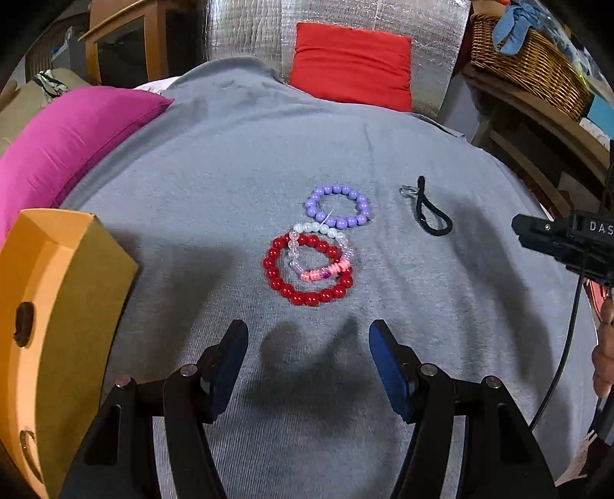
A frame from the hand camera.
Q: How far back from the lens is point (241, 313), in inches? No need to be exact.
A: About 6 in from the camera.
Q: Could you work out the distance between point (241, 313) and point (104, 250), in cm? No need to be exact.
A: roughly 10 cm
